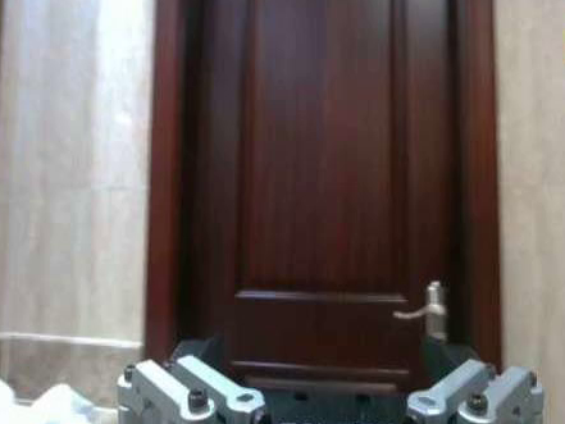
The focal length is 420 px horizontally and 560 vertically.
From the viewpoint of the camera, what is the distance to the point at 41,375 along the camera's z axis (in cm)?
99.9

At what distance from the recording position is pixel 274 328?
1.026 metres

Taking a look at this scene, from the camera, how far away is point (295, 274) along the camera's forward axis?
3.379ft

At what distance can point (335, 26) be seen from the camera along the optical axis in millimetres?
1057

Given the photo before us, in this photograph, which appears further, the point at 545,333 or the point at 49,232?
the point at 49,232

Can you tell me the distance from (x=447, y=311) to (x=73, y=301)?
2.881ft

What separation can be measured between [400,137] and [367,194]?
0.131 m

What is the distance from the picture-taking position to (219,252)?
3.497 ft

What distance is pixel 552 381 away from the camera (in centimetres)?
81.3

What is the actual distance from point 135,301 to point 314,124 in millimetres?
534

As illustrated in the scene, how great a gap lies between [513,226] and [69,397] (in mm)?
927

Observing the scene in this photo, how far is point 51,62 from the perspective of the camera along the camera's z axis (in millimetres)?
1080

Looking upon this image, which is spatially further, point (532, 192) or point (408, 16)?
point (408, 16)

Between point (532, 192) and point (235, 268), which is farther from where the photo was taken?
point (235, 268)

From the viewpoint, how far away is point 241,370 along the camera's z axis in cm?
102.2

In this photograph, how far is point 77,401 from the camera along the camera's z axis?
0.834m

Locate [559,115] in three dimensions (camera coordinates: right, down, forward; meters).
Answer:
(0.593, -0.154, 0.858)

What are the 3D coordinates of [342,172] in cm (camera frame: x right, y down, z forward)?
(15.2, -7.4, 102.6)

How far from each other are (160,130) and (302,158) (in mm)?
344

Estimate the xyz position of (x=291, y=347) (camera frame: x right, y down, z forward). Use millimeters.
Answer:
(25, 246, 1016)

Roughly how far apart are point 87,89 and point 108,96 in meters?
0.058
